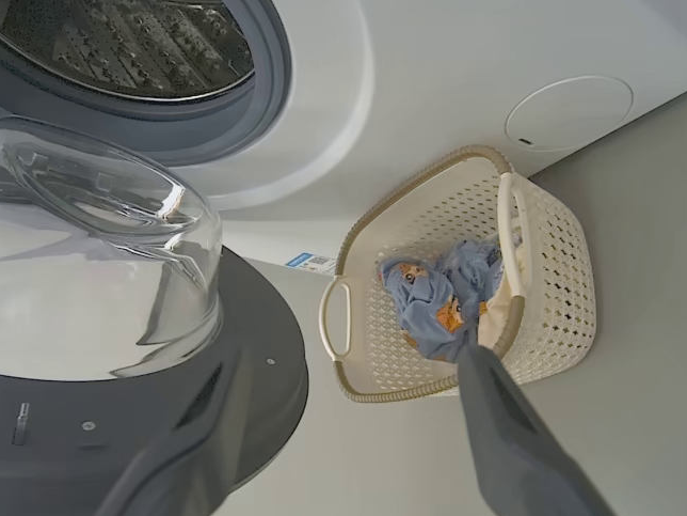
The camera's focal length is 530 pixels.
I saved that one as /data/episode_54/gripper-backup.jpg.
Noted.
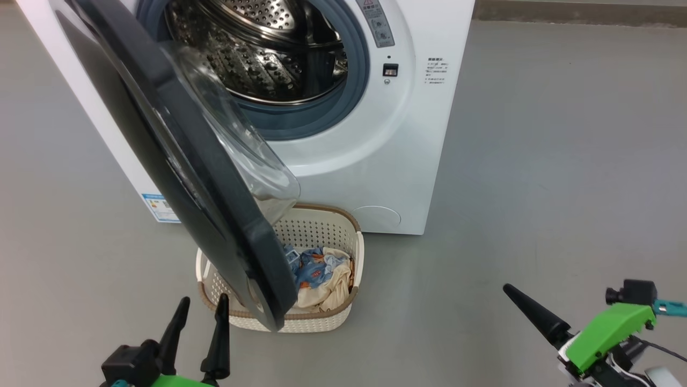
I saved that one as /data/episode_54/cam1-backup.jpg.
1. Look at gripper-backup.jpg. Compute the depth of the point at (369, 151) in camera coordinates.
51.8 centimeters
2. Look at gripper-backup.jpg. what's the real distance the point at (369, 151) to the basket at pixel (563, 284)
21.8 centimeters
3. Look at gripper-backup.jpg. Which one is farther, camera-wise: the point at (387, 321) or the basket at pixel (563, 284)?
The point at (387, 321)
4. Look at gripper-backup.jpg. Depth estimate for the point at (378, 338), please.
63.4 centimeters
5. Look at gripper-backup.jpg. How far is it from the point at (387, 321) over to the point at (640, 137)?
33.1 centimeters
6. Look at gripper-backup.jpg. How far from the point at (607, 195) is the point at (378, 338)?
29.4 centimeters
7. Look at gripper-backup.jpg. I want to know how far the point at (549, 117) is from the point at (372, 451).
48.2 centimeters
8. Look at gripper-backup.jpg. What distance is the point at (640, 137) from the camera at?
47.7 centimeters
